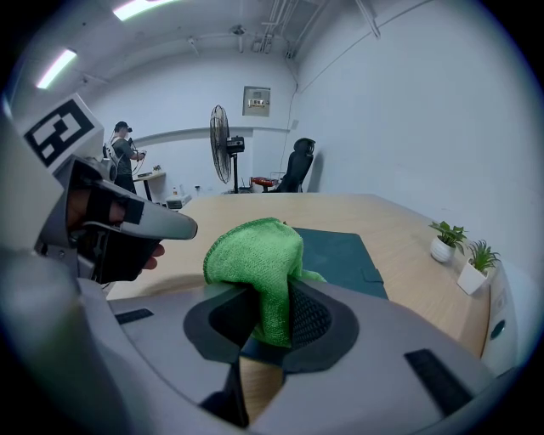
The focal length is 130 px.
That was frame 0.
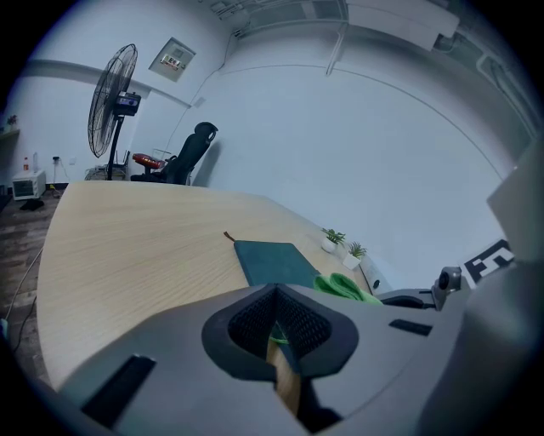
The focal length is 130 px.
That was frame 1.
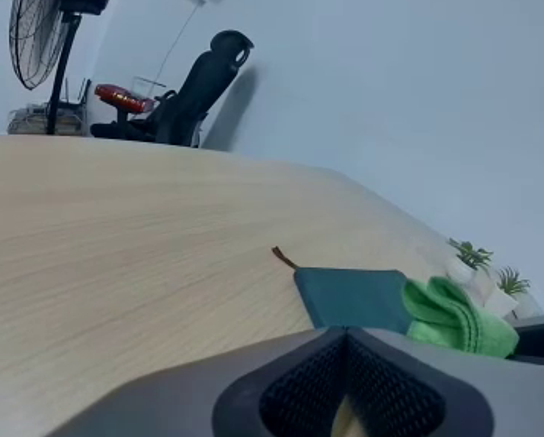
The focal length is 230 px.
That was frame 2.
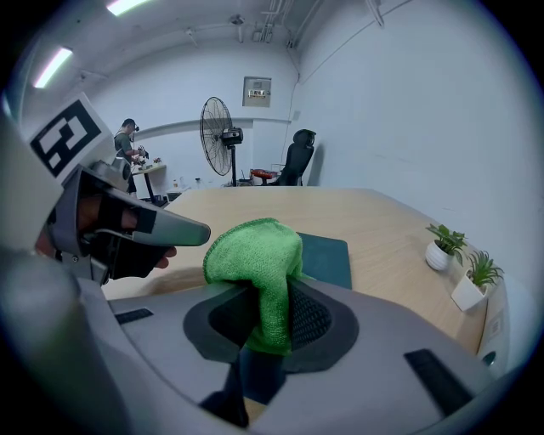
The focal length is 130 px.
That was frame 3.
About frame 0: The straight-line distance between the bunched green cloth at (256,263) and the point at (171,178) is 287.5 centimeters.
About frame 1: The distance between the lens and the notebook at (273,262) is 23.0 centimeters.
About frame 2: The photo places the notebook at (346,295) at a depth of 20.5 centimeters.
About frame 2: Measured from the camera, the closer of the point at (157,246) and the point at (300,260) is the point at (157,246).
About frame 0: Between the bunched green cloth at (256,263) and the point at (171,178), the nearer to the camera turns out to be the bunched green cloth at (256,263).
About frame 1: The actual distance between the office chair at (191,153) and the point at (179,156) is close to 13.3 centimeters.
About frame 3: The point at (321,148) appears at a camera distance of 134.9 centimeters.
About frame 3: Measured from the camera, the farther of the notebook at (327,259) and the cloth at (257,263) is the notebook.
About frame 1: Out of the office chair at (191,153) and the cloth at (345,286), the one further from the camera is the office chair.
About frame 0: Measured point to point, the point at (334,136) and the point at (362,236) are 127.9 centimeters apart.
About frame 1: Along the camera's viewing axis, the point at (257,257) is 22.4 centimeters out.
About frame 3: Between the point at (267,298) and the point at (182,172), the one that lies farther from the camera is the point at (182,172).
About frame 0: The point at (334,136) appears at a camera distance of 113.7 centimeters.
